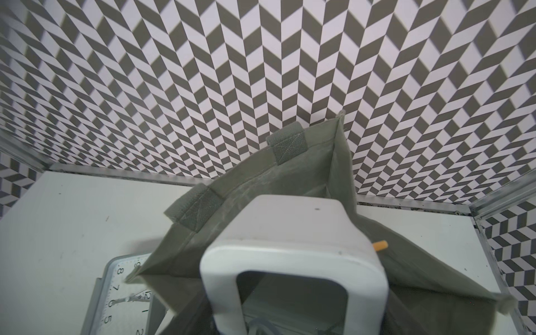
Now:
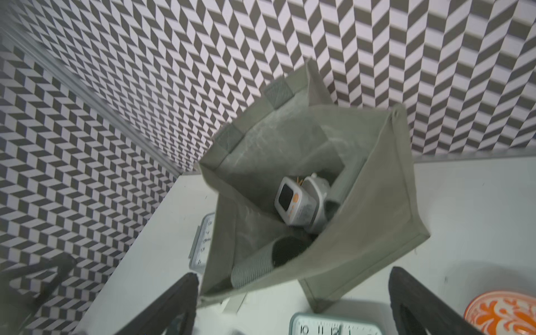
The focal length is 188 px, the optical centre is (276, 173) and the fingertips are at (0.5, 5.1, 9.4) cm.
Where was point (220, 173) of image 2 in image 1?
[177, 269]
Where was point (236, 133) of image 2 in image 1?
[214, 199]
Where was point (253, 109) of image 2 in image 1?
[249, 163]
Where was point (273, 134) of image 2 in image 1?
[262, 190]
